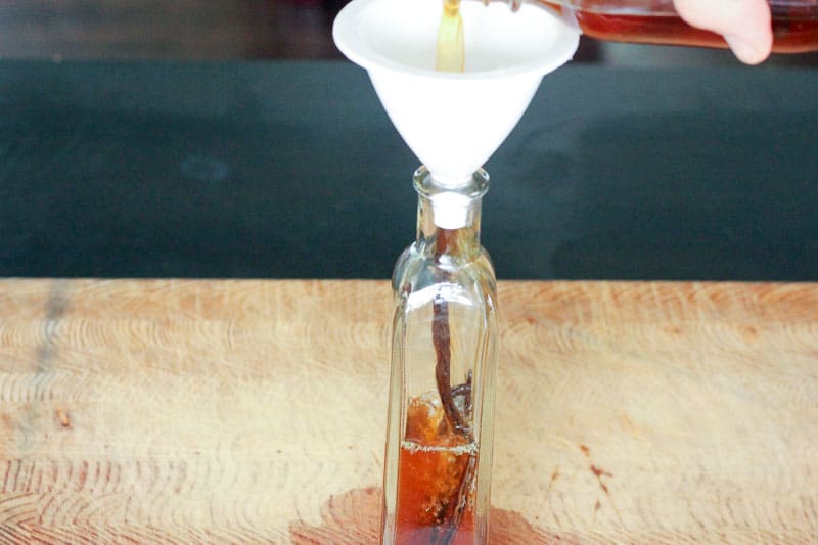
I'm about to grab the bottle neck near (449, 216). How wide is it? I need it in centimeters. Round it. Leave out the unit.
3
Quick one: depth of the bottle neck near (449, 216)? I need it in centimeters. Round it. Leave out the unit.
61
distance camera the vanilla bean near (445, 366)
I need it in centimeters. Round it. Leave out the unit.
64
